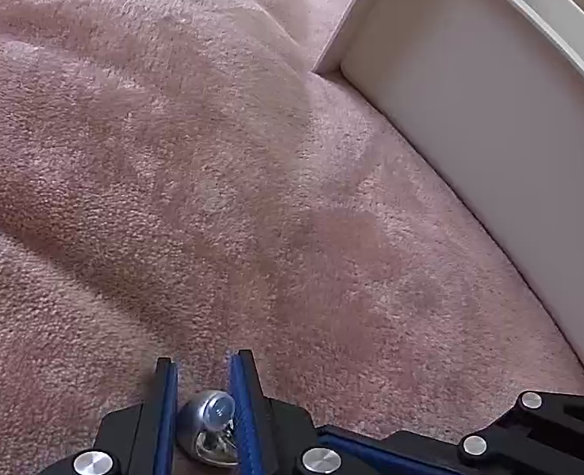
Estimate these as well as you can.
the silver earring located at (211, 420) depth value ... 4.4 in
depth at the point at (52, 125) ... 5.1 in
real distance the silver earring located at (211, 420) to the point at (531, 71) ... 7.1 in
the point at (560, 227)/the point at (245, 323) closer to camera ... The point at (245, 323)
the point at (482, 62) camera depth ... 7.8 in
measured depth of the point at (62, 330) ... 4.2 in
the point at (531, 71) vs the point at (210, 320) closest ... The point at (210, 320)
